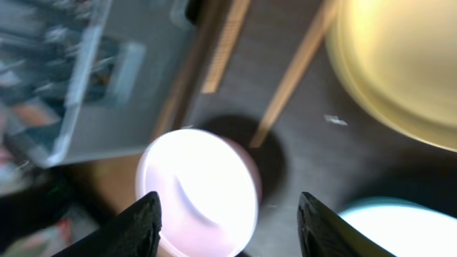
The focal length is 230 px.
In the pointing direction, the distance still to close between the jaws and the white bowl located at 197,168 is 0.137 meters.
The side offset from the fingertips to the white bowl located at 197,168 works out to 0.032 meters to the left.
